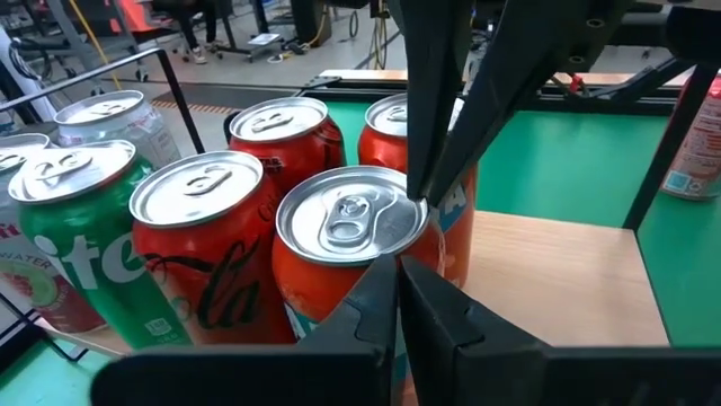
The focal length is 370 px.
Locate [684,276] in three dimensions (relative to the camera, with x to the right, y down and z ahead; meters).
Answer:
(0.257, 0.056, 0.289)

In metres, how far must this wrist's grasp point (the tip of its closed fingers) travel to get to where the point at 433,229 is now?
0.021

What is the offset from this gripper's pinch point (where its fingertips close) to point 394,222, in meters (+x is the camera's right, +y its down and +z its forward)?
(0.000, -0.014, 0.009)

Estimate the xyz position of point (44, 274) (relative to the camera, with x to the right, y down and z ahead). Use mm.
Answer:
(-186, 40, 210)

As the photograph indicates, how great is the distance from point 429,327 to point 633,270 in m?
0.244

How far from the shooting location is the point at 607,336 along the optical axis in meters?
0.209

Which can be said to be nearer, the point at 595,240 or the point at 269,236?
the point at 269,236

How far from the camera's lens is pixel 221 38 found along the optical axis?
422.1 centimetres

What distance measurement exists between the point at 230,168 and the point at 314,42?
445.7cm

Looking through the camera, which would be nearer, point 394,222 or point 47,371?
point 394,222

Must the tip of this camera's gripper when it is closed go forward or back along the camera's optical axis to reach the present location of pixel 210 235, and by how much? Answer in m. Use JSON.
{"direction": "forward", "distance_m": 0.026}

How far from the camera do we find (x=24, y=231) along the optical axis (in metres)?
0.167

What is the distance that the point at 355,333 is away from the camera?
0.201ft

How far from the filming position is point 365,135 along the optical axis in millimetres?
187

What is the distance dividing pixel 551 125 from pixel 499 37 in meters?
0.471

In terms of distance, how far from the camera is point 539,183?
409mm

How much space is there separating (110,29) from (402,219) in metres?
4.927

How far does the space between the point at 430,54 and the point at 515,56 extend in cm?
2.4

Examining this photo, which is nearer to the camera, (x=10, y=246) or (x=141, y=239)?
(x=141, y=239)

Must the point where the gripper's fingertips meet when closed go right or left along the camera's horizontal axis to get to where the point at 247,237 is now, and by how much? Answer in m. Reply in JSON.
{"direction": "left", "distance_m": 0.056}

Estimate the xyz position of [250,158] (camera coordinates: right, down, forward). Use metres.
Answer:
(-0.051, -0.022, 0.165)

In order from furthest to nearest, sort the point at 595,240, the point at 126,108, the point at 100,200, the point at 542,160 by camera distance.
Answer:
the point at 542,160
the point at 595,240
the point at 126,108
the point at 100,200

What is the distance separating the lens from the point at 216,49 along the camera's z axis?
415.8 centimetres

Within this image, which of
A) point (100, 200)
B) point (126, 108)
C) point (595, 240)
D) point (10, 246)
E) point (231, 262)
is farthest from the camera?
point (595, 240)

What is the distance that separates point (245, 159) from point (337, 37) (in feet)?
15.010

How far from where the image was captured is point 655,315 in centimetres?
21.8

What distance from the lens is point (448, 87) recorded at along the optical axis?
0.115 meters
